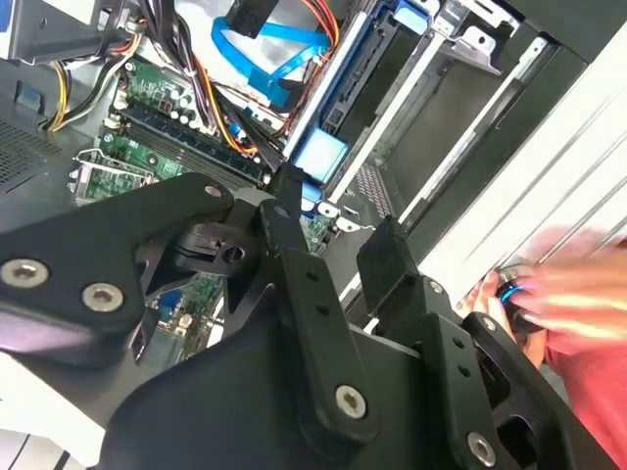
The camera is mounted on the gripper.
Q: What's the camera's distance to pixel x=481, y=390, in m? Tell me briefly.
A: From the viewpoint of this photo, pixel x=481, y=390 is 0.079 meters away.
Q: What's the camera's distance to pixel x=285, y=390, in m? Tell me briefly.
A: From the viewpoint of this photo, pixel x=285, y=390 is 0.068 meters away.
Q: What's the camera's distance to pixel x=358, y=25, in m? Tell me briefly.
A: From the viewpoint of this photo, pixel x=358, y=25 is 0.200 meters away.
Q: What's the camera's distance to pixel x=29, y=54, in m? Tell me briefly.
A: From the viewpoint of this photo, pixel x=29, y=54 is 0.210 meters away.
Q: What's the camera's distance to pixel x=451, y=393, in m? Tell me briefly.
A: From the viewpoint of this photo, pixel x=451, y=393 is 0.074 meters away.
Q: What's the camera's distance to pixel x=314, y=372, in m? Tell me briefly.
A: From the viewpoint of this photo, pixel x=314, y=372 is 0.064 meters away.
